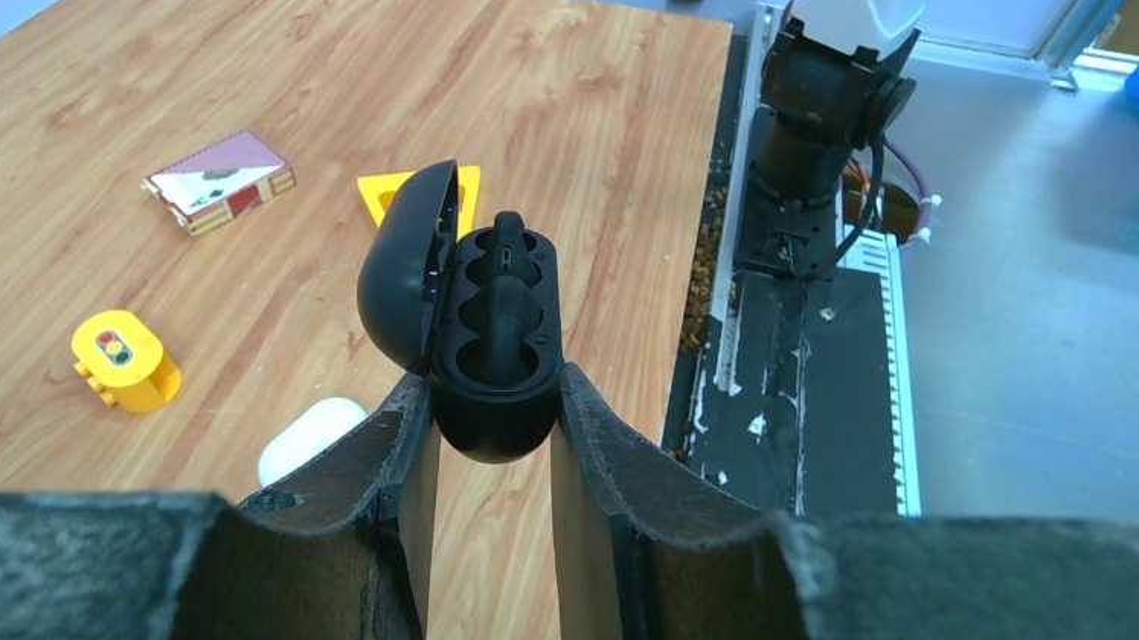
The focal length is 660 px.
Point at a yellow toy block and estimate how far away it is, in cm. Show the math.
Pixel: (130, 372)
Edge pixels: (84, 322), (165, 403)
Span in the image = √((165 − 84)² + (403 − 322)²) = 115 px
Physical span ≈ 6.9 cm
Distance from the camera = focal length × physical span ÷ span in the image = 660 × 6.9 ÷ 115 = 39.6 cm
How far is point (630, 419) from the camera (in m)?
0.399
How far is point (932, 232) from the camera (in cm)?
50.7
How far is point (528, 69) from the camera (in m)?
0.640
